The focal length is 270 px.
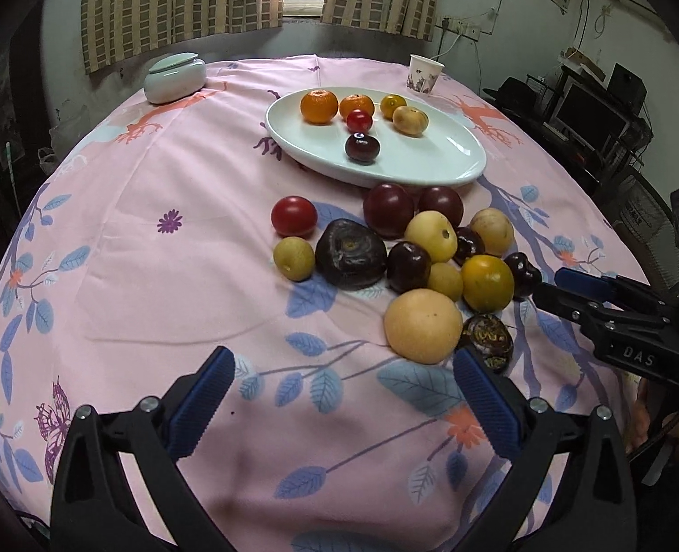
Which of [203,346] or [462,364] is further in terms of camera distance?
[203,346]

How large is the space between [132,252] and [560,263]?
40.2 centimetres

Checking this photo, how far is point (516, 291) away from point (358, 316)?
124 mm

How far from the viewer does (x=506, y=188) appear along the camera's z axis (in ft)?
0.911

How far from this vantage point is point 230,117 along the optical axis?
307 mm

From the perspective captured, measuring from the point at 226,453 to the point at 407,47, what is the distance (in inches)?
55.47

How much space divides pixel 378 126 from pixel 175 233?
10.83 inches

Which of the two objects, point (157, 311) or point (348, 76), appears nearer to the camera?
point (157, 311)

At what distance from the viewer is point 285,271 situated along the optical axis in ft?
0.545

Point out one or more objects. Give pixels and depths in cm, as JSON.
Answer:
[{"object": "white plate", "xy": [431, 166], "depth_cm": 27.0}]

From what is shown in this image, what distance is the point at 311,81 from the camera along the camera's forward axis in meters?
0.437

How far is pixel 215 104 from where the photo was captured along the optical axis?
0.336 metres

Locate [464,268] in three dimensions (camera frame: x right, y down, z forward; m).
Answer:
(0.084, -0.005, 0.169)

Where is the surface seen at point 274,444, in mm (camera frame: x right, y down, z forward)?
(-33, 86, 116)

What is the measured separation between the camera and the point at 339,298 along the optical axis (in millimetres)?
169

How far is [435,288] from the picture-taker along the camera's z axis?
0.533 ft

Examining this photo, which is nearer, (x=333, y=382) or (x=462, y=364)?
(x=462, y=364)

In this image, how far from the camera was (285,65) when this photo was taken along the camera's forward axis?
48.9 cm
